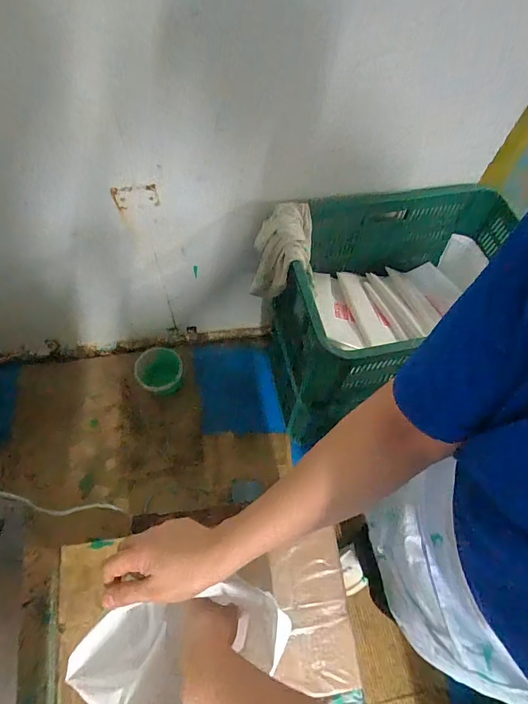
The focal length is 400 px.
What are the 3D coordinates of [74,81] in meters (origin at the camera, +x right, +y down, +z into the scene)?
(-0.304, -0.434, 0.644)

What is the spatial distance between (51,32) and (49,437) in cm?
99.7

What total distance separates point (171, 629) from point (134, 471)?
801mm

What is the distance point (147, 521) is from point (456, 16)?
783mm

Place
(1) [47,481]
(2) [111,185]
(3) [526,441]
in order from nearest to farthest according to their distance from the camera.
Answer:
(3) [526,441] < (2) [111,185] < (1) [47,481]

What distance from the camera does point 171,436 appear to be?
1.243 m

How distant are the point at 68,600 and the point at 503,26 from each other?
1238mm

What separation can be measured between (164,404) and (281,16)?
1057 millimetres

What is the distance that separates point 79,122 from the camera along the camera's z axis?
70.7 cm

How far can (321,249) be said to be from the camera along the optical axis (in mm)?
1001

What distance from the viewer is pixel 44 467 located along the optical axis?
115.3cm

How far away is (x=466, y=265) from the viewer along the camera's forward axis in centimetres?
106.3

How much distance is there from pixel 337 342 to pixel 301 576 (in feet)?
1.536

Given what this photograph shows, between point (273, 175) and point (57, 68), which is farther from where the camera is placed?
point (273, 175)

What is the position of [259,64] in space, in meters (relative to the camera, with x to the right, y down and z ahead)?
(-0.006, -0.386, 0.541)

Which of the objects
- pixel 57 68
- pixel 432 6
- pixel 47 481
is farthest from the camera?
pixel 47 481

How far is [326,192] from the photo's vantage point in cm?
91.1

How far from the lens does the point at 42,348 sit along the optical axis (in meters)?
1.245

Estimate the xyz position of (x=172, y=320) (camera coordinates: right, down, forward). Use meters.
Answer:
(-0.288, -0.099, 1.274)

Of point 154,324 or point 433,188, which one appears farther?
point 154,324

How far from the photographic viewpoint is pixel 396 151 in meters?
0.785

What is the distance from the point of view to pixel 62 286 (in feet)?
3.547

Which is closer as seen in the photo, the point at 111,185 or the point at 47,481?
the point at 111,185
